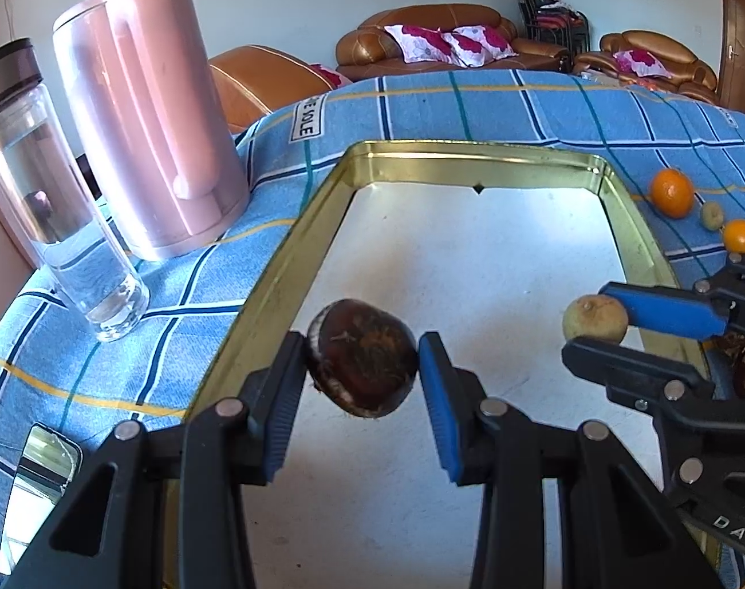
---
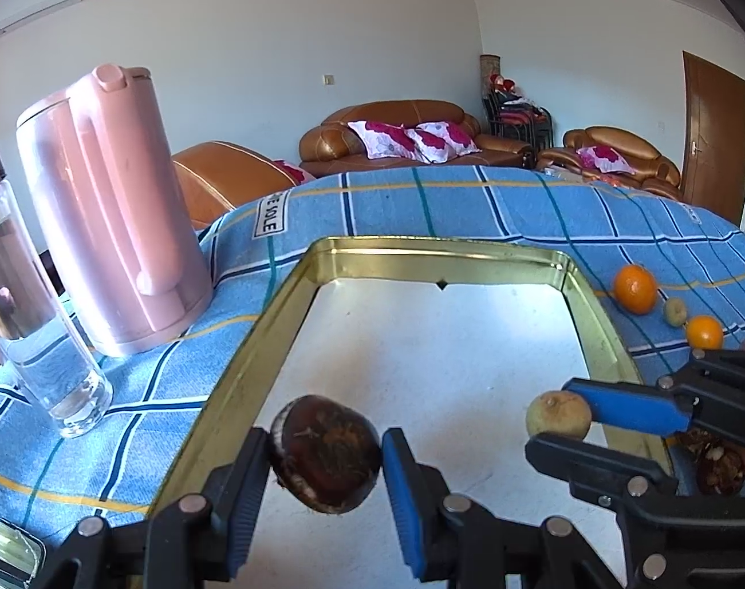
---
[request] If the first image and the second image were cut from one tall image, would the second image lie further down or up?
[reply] up
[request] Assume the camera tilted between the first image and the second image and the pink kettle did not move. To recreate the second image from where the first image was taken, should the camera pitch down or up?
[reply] up
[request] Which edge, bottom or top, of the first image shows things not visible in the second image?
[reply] bottom
